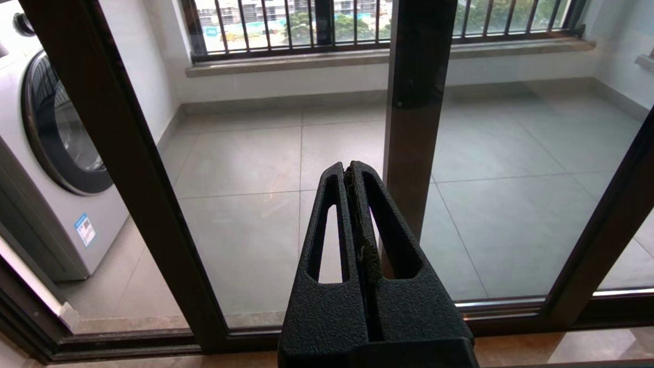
Seen from the camera, of the surface at (441, 186) and the surface at (65, 355) the further one is the surface at (65, 355).
The distance of the surface at (58, 247) from the surface at (425, 95) is about 1253mm.
The camera's distance to the surface at (582, 259) comes out to 670mm.
